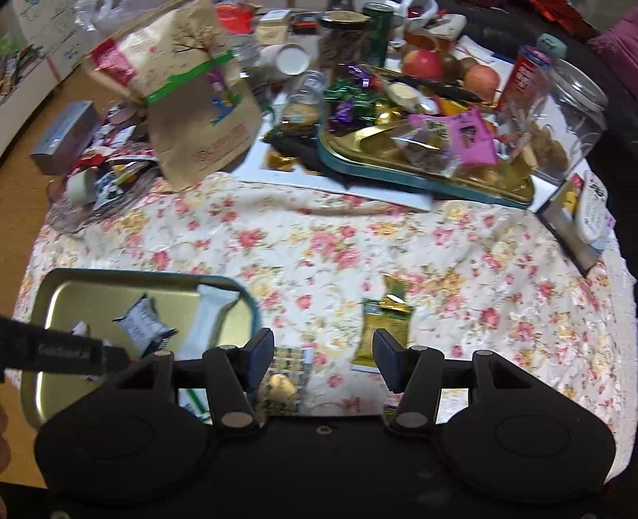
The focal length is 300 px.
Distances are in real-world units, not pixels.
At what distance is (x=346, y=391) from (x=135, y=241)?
0.29 m

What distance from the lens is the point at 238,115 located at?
0.33 meters

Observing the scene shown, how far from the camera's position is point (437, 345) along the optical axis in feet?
0.90

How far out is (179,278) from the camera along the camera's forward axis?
0.897 ft

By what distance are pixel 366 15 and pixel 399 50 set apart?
6.22 inches

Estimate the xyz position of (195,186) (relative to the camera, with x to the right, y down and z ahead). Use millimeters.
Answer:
(-166, -95, 341)

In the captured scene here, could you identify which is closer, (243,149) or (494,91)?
(243,149)

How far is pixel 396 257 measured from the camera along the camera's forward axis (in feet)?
1.03

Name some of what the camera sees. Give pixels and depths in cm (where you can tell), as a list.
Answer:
- yellow-green packet (386,323)
- brown paper bag (207,120): 30.5 cm
- clear jar (574,112)
- teal tray (419,180): 30.8 cm
- gold foil candy (283,385): 24.0 cm

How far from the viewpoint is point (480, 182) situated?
0.31 m

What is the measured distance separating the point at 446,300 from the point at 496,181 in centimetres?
18.1

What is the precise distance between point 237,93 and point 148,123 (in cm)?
12.2

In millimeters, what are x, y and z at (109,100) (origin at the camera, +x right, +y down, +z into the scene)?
(-442, -329, 415)

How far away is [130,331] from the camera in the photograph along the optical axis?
0.25 metres

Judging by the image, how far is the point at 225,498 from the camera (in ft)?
0.12

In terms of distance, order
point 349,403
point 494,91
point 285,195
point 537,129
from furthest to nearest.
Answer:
point 494,91 → point 537,129 → point 285,195 → point 349,403

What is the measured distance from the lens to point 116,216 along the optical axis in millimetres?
304

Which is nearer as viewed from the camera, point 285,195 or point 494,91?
point 285,195
